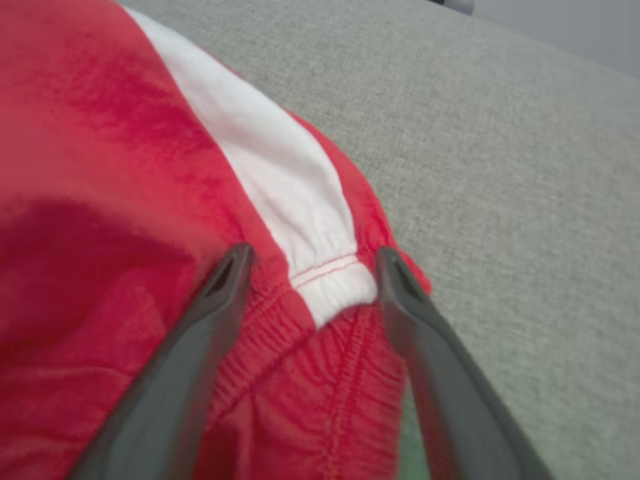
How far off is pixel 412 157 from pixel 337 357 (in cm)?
7.5

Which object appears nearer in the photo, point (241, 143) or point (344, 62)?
point (241, 143)

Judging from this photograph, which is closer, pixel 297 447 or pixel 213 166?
pixel 297 447

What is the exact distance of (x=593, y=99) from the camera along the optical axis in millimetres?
158

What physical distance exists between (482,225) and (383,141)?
0.151 feet

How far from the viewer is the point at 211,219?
0.102 m

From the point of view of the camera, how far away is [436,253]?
4.05 inches

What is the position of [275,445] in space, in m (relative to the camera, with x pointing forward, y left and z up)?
(0.078, 0.011, -0.049)

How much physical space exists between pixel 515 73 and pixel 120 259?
0.189 metres

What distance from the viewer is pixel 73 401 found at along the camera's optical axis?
0.079m

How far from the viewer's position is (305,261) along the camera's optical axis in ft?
0.324

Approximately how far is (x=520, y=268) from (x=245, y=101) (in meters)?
0.105

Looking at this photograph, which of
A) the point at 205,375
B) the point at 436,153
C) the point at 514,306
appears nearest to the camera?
the point at 205,375

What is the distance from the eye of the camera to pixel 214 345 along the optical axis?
2.94 inches

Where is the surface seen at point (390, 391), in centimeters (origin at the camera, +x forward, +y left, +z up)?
(8.7, -1.9, -4.0)

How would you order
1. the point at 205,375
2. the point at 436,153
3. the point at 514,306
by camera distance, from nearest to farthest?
the point at 205,375, the point at 514,306, the point at 436,153

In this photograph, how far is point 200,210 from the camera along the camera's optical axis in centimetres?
10.3

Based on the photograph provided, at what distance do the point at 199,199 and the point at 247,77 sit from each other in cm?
5.8

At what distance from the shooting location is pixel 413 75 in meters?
0.144

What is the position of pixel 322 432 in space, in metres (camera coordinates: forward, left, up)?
(0.080, -0.001, -0.047)

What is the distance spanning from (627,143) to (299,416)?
180mm

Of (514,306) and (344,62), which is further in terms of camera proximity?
(344,62)

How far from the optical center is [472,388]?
0.204 feet
